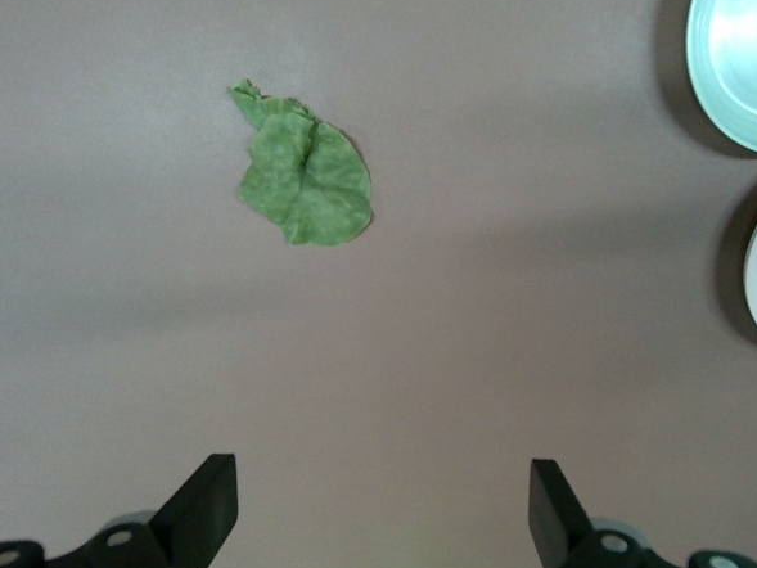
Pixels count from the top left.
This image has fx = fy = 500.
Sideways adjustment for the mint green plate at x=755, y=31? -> Best guess: 26.4 centimeters right.
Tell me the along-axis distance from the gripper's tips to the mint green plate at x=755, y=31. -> 22.9 centimeters ahead.
